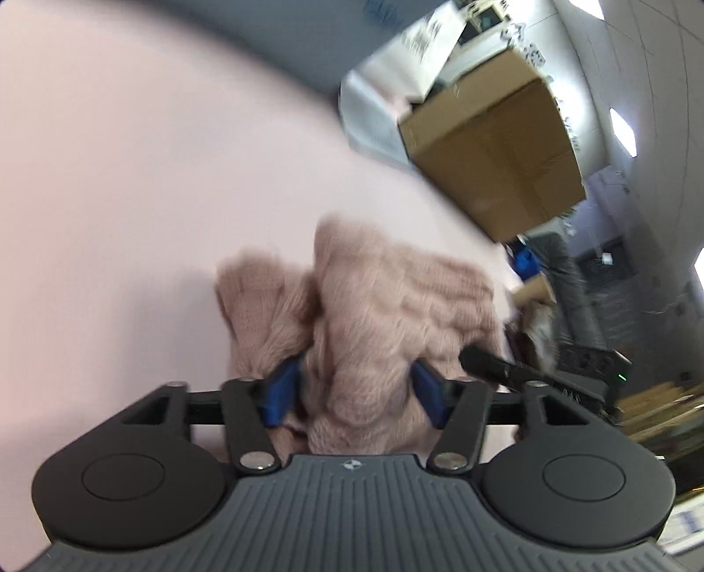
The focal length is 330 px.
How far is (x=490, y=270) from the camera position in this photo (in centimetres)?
71.0

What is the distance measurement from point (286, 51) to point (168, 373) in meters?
0.40

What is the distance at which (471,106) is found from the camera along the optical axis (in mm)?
492

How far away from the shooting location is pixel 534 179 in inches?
24.04

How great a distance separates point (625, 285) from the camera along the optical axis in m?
4.77

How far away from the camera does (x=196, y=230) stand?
19.6cm

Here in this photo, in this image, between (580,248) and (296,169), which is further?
(580,248)

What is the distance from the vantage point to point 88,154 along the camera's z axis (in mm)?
145

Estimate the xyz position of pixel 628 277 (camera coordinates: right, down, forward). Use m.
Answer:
(5.347, -0.222, 4.750)

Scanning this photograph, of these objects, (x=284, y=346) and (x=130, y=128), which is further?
(x=130, y=128)

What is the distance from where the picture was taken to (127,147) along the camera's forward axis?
17.0 cm

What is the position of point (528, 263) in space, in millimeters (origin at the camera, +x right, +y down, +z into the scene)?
(547, -81, 930)

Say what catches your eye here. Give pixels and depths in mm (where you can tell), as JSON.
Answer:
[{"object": "pink knit sweater", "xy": [396, 316]}, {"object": "pink worktop", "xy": [131, 185], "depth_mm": 167}, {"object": "brown cardboard box", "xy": [497, 149], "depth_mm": 537}]

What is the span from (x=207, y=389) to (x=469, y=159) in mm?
580

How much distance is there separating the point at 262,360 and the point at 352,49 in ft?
1.31

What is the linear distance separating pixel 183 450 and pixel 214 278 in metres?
0.15

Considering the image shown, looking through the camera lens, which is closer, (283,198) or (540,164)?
(283,198)

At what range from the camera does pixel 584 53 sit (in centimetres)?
275.7
